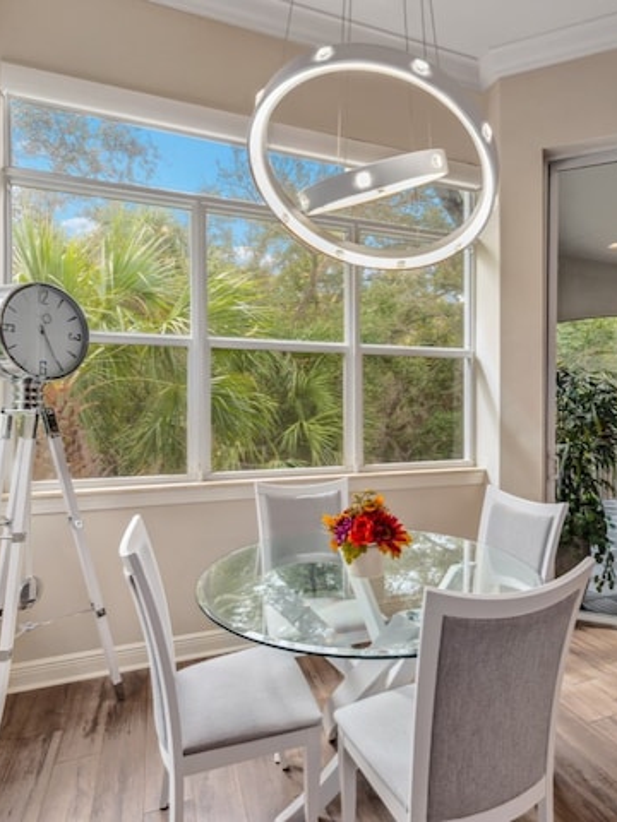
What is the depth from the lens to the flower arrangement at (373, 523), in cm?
188.7
